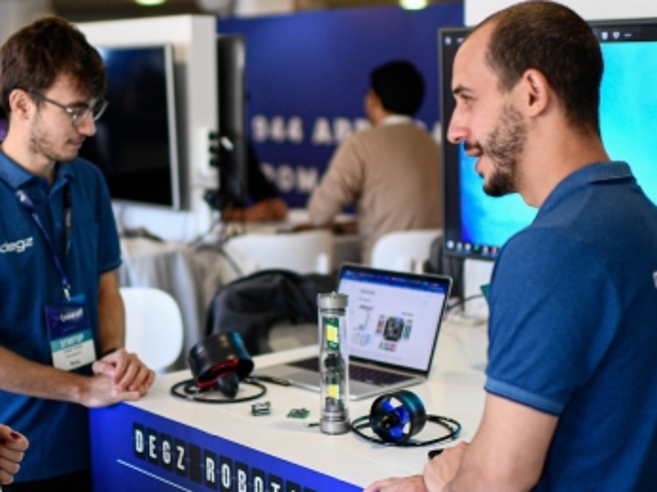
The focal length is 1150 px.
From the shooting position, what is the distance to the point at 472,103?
4.93ft

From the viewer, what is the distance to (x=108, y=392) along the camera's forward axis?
88.7 inches

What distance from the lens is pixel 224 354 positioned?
88.2 inches

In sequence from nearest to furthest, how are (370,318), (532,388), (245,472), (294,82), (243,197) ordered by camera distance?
(532,388)
(245,472)
(370,318)
(243,197)
(294,82)

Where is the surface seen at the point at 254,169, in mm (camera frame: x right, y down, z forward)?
(-345, -358, 5384)

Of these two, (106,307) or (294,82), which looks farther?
(294,82)

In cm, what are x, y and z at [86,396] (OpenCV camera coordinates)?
(-48, 30, 225)

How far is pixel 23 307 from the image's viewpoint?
2218 millimetres

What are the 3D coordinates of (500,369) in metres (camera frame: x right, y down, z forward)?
(0.20, 0.15, 1.37)

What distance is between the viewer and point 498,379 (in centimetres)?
137

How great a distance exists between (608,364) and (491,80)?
38cm

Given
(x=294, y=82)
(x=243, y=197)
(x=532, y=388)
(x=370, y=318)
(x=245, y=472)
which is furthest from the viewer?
(x=294, y=82)

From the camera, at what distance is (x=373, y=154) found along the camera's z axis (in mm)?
5042

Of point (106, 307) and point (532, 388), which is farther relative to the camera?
point (106, 307)

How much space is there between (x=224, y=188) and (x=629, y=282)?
3.21m

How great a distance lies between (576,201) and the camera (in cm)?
141

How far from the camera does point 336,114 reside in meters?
8.27

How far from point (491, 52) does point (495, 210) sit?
1.43 m

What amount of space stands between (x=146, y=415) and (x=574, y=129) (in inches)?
43.8

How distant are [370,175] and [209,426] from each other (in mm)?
3047

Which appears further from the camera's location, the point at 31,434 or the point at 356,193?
the point at 356,193

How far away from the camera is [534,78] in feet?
4.72

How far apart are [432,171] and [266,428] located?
3070mm
